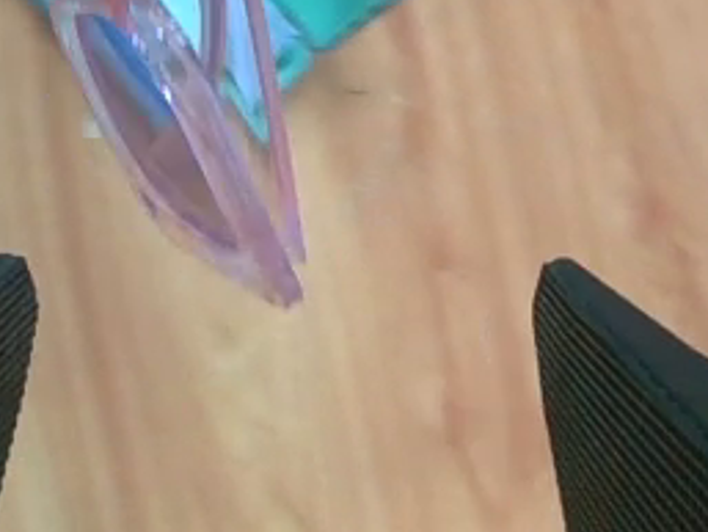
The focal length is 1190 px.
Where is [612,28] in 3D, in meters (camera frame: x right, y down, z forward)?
(0.111, -0.102, 0.502)

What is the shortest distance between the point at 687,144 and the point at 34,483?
302 mm

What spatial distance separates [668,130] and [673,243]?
0.160ft

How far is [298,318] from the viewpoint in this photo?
42.6 cm

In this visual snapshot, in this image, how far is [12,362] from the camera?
0.467 feet

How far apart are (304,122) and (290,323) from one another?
0.243 feet

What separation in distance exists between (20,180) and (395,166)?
5.51 inches

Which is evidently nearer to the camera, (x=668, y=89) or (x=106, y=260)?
(x=106, y=260)

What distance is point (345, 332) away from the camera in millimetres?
433

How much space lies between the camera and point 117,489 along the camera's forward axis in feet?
1.286

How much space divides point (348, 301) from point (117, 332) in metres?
0.086

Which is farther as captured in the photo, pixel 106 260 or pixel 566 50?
pixel 566 50

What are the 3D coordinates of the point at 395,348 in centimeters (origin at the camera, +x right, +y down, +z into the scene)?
(1.5, 2.9, 44.1)

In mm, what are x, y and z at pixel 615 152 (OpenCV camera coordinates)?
(109, -48, 495)

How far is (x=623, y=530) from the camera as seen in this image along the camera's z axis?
10.9 cm

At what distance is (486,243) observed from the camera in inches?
18.21

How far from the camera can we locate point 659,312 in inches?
19.44

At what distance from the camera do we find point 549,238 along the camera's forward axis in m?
0.475

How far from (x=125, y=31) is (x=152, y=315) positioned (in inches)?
9.31

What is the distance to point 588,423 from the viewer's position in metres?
0.123
